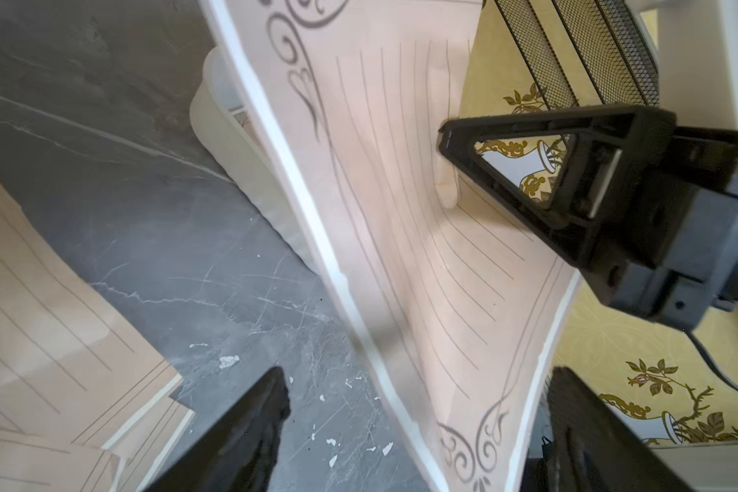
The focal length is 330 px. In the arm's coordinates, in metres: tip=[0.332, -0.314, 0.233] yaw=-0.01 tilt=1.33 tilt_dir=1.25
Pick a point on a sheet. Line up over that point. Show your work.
Sheet: at (50, 369)
Going straight down, the gripper lands at: (137, 446)
Error right in the image ≈ -0.059 m
Error up in the image ≈ 0.026 m
Image right, in the arm's axes = (cos(yaw), sin(yaw)) = (cos(-0.01), sin(-0.01)) = (1.000, -0.010)
Image up, in the arm's axes = (-sin(yaw), cos(yaw)) = (0.010, 1.000)
Move = error right * image right + error up * image up = -0.059 * (1.000, -0.010) + 0.026 * (0.010, 1.000) = (-0.059, 0.027) m
Target = tip + move = (0.332, -0.314) + (-0.059, 0.027) = (0.273, -0.287) m
Distance to move = sqrt((-0.059)^2 + 0.027^2) = 0.065 m
Lined up already (within 0.02 m)? 0.065 >= 0.02, so no
